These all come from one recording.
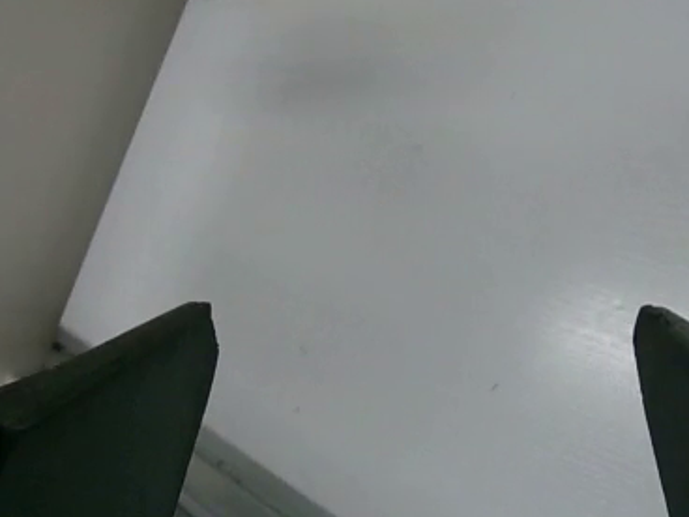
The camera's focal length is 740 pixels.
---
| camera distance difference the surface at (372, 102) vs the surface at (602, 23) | 5 inches |
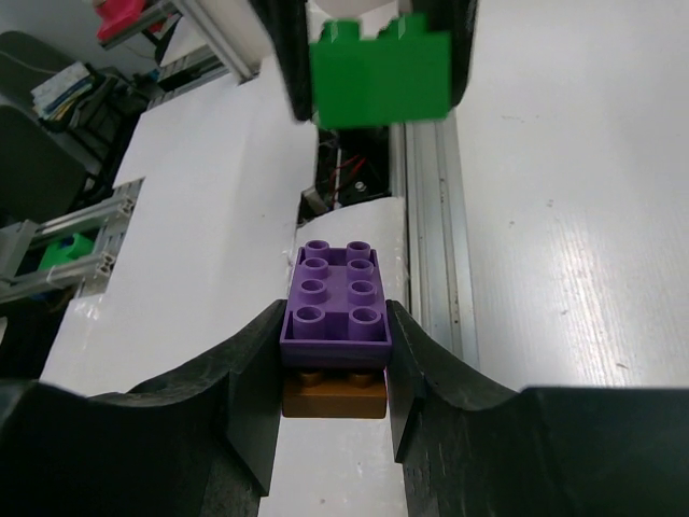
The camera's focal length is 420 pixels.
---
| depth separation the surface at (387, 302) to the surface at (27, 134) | 61 inches |
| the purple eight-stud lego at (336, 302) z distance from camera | 5 inches |
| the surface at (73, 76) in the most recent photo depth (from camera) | 88 inches |
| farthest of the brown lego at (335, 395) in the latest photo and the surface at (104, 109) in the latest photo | the surface at (104, 109) in the latest photo |
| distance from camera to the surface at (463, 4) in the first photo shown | 20 inches |
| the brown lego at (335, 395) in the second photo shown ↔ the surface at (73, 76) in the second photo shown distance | 109 inches |
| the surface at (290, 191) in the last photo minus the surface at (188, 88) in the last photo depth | -12 inches |
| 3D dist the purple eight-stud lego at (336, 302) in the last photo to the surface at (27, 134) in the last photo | 82 inches |
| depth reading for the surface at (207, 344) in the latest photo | 21 inches |
